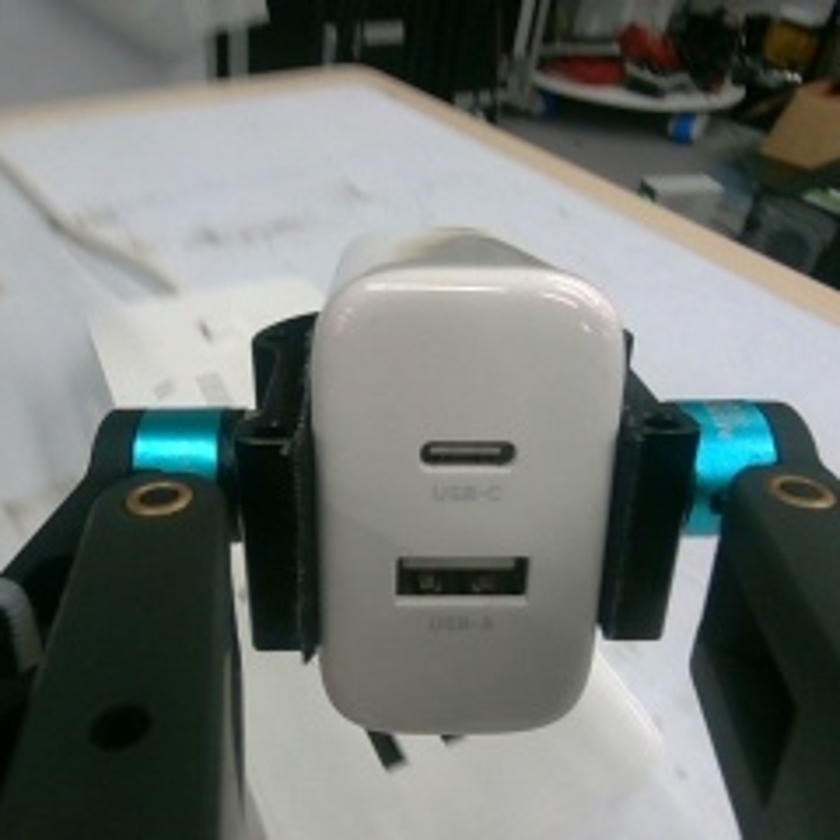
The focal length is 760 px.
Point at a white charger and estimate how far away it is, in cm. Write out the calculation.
Location: (470, 344)
Edge pixels: (316, 483), (610, 483)
Span in pixels = 610 − 316 = 294 px
True span ≈ 3.3 cm
Distance from the camera = focal length × true span ÷ span in pixels = 760 × 3.3 ÷ 294 = 8.5 cm
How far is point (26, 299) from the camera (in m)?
0.329
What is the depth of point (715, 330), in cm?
35.7
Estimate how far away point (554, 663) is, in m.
0.092
